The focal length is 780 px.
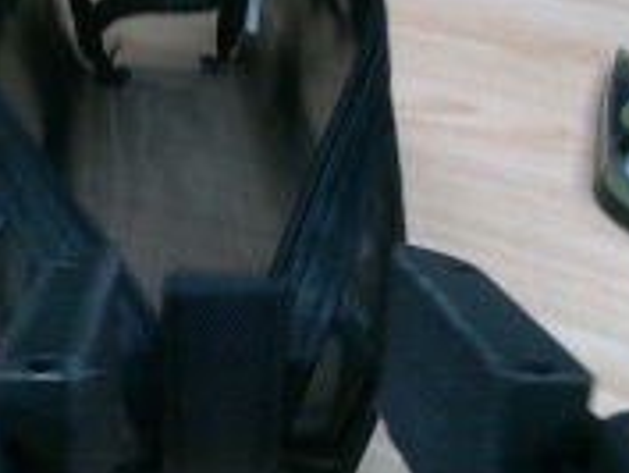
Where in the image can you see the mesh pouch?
[190, 186]

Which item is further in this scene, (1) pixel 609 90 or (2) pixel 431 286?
(1) pixel 609 90

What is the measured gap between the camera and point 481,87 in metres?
0.32

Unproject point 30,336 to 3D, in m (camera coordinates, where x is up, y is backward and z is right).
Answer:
(-0.010, -0.074, -0.029)

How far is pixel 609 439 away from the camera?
7.2 cm

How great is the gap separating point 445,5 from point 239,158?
0.15 metres

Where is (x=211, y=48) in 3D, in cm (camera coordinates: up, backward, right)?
(7.2, -29.8, -4.0)

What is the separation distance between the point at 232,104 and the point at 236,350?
20.1cm

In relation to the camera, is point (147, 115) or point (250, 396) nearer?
point (250, 396)

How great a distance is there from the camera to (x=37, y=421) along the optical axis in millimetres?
68

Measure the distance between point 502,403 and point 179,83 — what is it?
243mm

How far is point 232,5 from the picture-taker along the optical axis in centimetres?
28.2

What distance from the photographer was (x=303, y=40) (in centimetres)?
25.2

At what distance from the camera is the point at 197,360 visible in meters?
0.10

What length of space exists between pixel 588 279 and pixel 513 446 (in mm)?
177

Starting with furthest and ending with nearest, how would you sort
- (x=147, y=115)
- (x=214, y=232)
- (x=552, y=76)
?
(x=552, y=76) > (x=147, y=115) > (x=214, y=232)

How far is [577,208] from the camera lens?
268 mm

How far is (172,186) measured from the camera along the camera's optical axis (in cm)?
25.1
